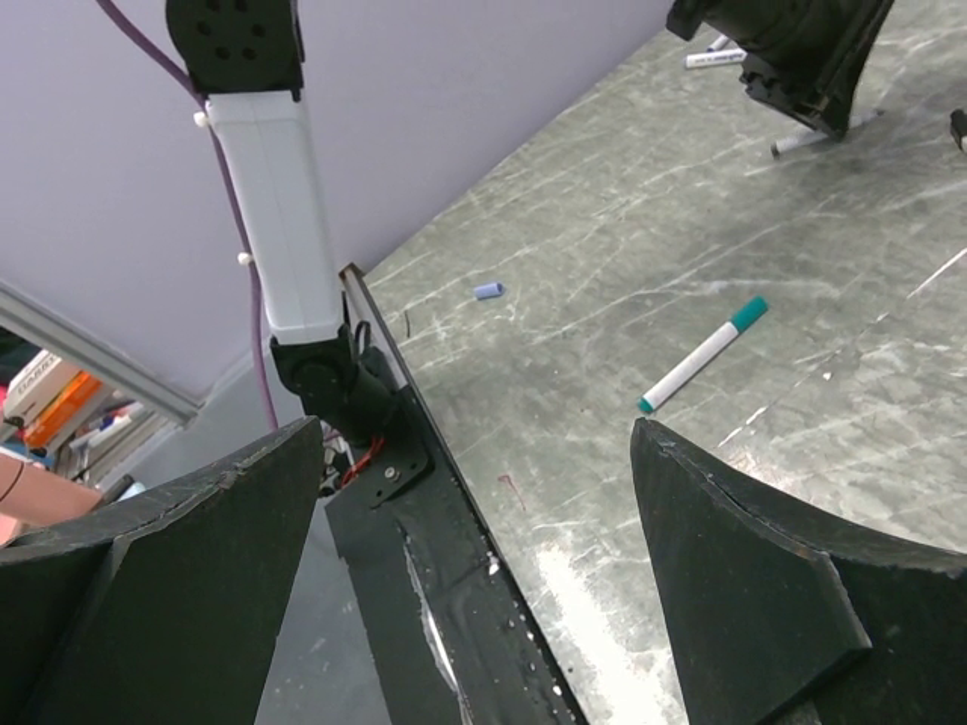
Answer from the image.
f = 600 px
<question>From fingertips to the teal cap at (757,308), what's the distance? Measure in mm. Format: JSON</question>
<answer>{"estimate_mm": 361}</answer>
